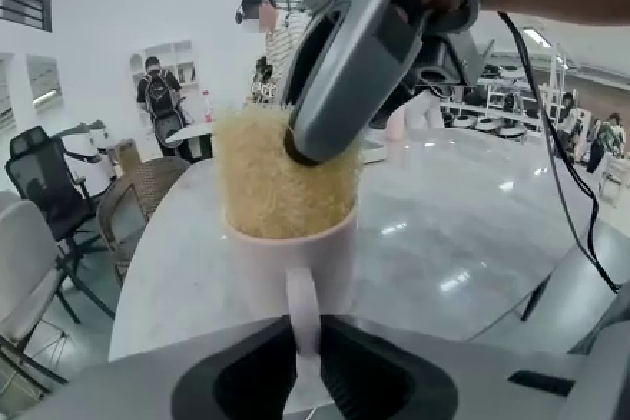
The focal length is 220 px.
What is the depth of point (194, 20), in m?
2.26
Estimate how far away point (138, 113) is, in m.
2.46
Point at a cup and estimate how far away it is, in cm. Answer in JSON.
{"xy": [301, 278], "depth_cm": 9.0}
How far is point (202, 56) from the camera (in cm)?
252.0
